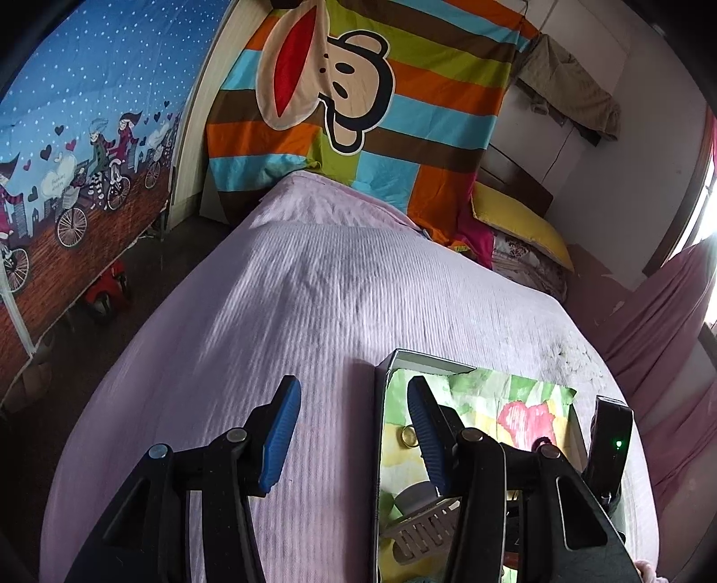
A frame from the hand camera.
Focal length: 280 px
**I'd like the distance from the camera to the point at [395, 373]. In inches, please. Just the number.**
9.3

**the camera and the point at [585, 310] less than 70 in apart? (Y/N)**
Y.

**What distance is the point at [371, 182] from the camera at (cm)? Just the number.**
116.8

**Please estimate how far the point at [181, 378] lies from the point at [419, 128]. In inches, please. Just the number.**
54.0

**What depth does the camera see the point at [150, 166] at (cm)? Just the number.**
55.1

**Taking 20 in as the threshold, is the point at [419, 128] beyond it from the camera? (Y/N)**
Y.

